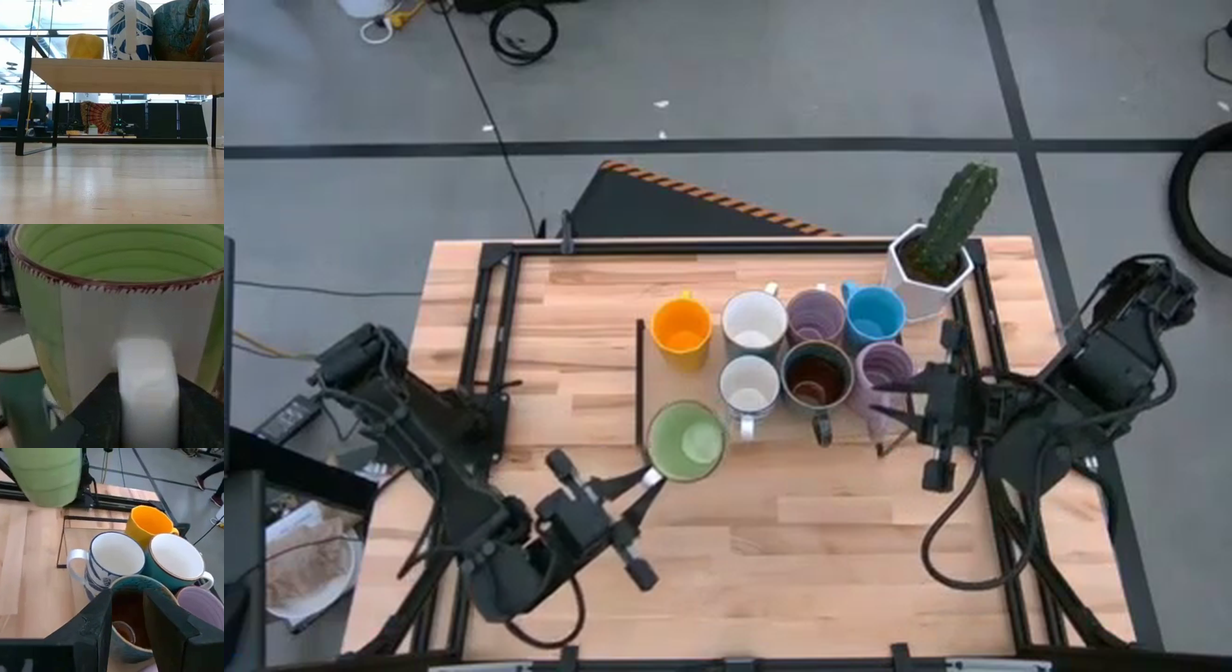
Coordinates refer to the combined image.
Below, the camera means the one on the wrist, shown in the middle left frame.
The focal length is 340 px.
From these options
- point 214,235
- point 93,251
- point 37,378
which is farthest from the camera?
point 37,378

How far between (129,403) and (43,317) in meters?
0.041

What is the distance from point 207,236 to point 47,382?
0.294 feet

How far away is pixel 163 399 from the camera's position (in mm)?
86

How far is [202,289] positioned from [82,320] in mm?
35

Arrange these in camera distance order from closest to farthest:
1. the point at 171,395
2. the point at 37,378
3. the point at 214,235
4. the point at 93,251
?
the point at 171,395 < the point at 214,235 < the point at 93,251 < the point at 37,378

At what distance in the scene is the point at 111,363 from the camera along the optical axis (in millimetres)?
106

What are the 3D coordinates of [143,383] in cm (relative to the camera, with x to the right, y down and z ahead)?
(0.8, 1.2, 8.7)

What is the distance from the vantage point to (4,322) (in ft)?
13.827

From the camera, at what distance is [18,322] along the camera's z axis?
418.2 centimetres

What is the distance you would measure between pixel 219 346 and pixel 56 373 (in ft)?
0.188

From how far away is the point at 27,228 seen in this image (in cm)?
12.7

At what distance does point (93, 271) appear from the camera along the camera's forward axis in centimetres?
16.6

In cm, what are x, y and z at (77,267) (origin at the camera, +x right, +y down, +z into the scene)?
(-1.6, -3.2, 16.0)

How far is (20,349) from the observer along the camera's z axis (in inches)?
14.41

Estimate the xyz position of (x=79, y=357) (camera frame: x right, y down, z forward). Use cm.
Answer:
(-1.0, 0.7, 10.9)

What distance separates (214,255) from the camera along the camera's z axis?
0.144 m

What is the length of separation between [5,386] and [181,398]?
0.875ft

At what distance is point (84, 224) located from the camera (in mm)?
153

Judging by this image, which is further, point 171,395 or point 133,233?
point 133,233

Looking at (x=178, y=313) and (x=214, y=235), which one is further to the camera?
(x=214, y=235)

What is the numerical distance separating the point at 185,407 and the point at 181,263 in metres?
0.094
